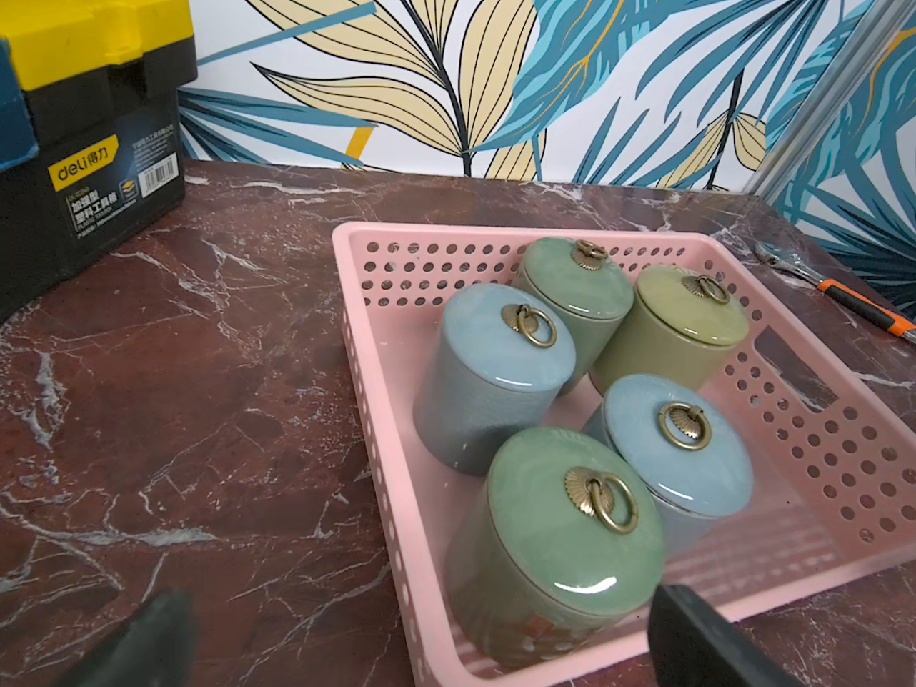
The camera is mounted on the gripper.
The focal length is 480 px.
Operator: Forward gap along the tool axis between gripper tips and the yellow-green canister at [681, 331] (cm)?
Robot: The yellow-green canister at [681, 331]: 22.1 centimeters.
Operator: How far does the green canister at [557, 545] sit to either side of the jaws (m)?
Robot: Looks like 0.054 meters right.
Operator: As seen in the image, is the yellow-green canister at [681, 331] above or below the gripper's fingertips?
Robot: In the image, the yellow-green canister at [681, 331] is above the gripper's fingertips.
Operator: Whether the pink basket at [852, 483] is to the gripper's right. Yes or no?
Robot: yes
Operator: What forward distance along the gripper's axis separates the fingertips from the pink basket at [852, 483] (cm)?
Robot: I'd say 18.6 centimeters.
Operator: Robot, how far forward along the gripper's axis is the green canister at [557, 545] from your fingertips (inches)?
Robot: That'd be 2.8 inches.
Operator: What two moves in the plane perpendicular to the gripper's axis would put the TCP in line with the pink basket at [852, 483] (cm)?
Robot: The gripper should go 29.4 centimeters right and 14.4 centimeters down.
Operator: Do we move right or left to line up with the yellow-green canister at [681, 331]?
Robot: Right, I think.
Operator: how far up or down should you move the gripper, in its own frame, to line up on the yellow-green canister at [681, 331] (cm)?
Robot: The gripper should go 5.4 centimeters down.
